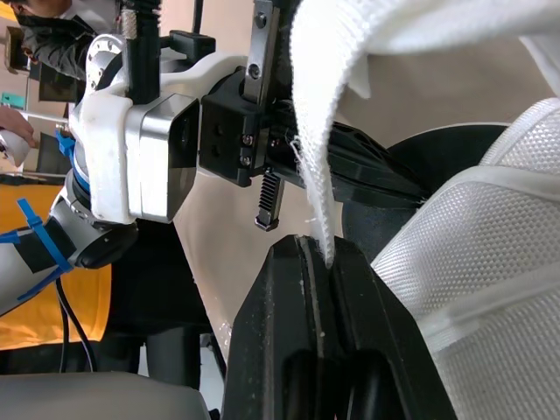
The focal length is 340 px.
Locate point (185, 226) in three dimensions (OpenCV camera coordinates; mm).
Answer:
(-107, 14, 385)

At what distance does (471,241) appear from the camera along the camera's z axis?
105 mm

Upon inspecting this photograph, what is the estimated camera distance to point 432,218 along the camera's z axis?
0.389 ft

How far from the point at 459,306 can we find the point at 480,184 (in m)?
0.039

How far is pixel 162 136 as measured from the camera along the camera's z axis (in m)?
0.111

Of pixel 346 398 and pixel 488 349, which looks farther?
pixel 488 349

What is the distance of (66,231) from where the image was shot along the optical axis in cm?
28.9

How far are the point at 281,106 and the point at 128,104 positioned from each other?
0.232 ft

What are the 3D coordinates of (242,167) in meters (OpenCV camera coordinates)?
(-0.017, -0.021, 0.153)

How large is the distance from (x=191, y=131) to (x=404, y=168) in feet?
0.292

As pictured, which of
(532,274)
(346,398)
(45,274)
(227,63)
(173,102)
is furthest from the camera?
(45,274)

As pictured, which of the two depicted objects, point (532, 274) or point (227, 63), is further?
point (227, 63)

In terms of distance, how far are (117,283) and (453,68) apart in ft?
2.207

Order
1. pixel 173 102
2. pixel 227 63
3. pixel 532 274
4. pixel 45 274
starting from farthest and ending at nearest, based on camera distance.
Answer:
pixel 45 274 > pixel 227 63 > pixel 173 102 > pixel 532 274

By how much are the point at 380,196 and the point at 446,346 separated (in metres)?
0.062

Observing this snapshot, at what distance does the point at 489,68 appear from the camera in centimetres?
14.4

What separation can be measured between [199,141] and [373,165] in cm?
7.7

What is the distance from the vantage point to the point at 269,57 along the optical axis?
0.140 m

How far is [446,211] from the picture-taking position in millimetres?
115

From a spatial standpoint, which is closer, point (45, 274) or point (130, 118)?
point (130, 118)

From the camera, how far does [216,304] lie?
0.315 metres

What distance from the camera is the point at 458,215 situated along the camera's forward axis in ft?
0.363

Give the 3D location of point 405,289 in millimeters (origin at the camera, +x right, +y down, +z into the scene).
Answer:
(44, 26, 119)
